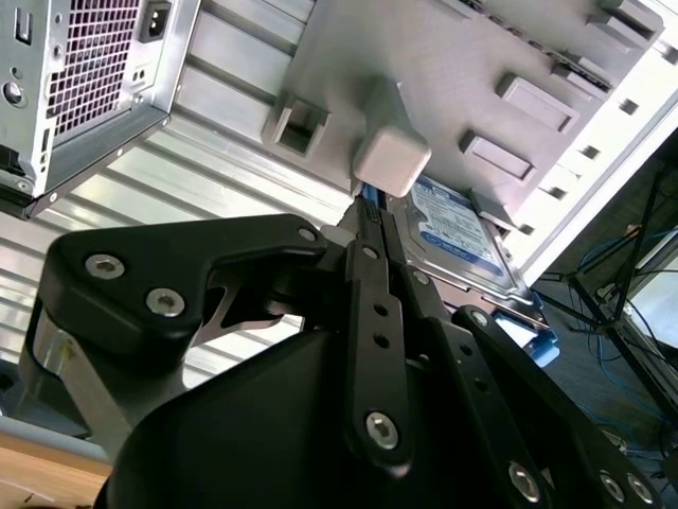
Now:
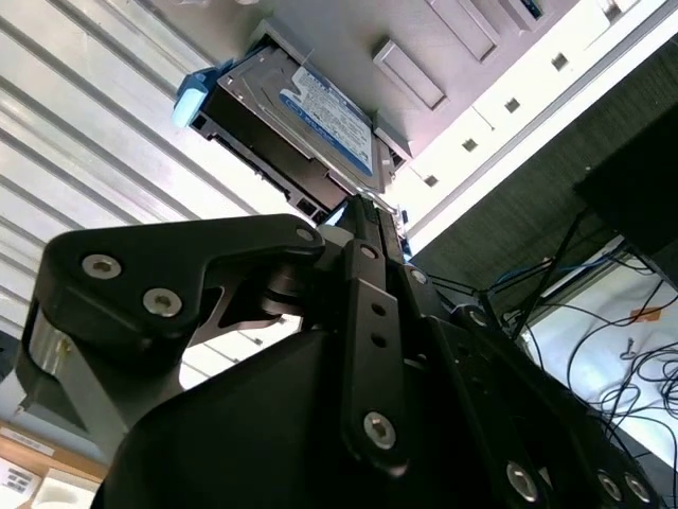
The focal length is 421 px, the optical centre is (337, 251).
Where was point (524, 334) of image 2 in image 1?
[625, 307]
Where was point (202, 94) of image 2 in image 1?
hidden
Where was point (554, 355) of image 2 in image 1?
[663, 323]
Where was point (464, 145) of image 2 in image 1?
[552, 194]
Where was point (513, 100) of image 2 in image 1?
[591, 148]
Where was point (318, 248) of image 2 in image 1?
on the gripper
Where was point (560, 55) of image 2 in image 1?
[629, 101]
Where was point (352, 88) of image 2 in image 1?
[447, 176]
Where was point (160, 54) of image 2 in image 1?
[282, 186]
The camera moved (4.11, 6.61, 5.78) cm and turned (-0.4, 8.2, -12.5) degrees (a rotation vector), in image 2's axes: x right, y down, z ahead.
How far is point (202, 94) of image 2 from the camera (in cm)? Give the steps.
In image 1: hidden, so can't triangulate
Depth by eye ≈ 14.9 cm
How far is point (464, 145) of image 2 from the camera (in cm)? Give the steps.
In image 1: (552, 194)
Lens distortion: small
Without the rotation = (552, 194) rotated by (0.4, -8.2, 12.5) degrees = (488, 233)
Parallax in y = 233 − 145 = 88 px
Pixels from centre = 233 − 251 = -18 px
Depth = (focal length × move down − pixels from centre × move ahead) ÷ parallax = (421 × 6.61 − (-18) × 5.78) ÷ 88 = (2782.81 − (-104.04)) ÷ 88 = 2886.85 ÷ 88 = 32.8 cm
